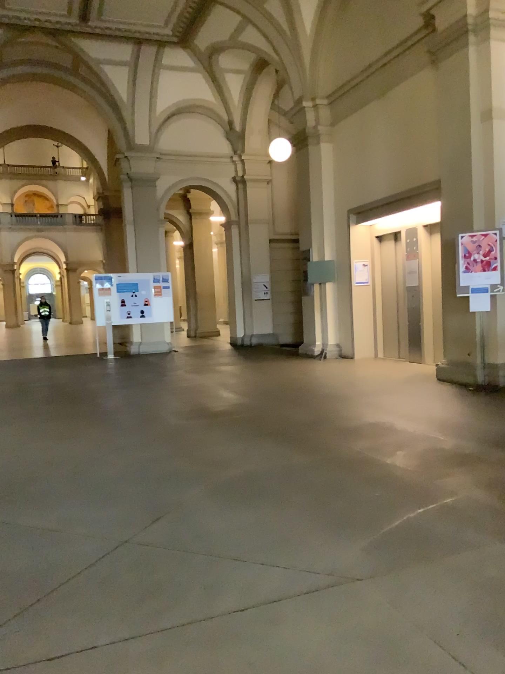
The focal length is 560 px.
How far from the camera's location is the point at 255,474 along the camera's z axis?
365 cm

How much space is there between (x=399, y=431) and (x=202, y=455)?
160cm

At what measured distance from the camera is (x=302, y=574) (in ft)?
7.50

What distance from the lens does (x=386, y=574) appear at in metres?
2.25

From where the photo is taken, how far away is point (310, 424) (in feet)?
16.2

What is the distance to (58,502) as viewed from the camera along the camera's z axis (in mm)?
3248

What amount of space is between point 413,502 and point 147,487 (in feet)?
5.21

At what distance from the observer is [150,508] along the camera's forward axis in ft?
10.2

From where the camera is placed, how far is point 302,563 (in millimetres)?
2377

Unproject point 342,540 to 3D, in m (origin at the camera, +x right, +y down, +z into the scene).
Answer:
(0.42, 0.97, 2.59)

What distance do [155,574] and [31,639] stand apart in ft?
1.81

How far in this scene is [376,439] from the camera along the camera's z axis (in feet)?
14.1

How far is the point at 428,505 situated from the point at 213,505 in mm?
1161

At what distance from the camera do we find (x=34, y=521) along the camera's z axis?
2982 millimetres

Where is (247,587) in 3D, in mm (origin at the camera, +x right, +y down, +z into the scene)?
(-16, 1015, 2201)

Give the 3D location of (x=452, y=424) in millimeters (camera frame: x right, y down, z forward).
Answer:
(1671, 783, 4637)
